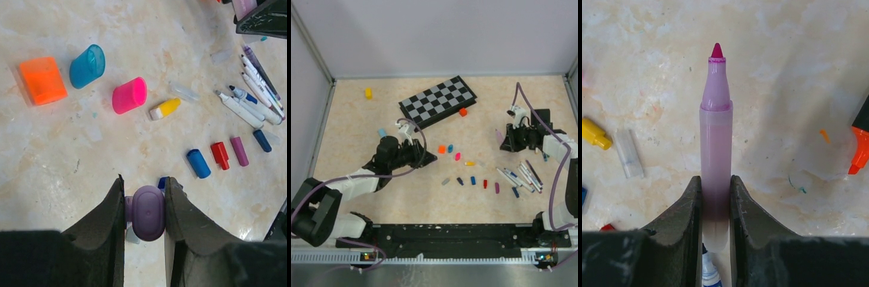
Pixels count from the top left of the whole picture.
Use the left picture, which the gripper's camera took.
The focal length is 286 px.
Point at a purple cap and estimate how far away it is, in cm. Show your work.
Pixel: (148, 213)
Endpoints: (147, 185), (147, 241)
Size in the image = 241 - 185 = 56 px
Actual size: about 2.3 cm
Depth = focal length * actual size / size in the image = 286 * 2.3 / 56 = 11.7 cm
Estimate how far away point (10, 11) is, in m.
0.21
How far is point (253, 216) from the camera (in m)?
0.39
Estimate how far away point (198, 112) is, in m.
0.34
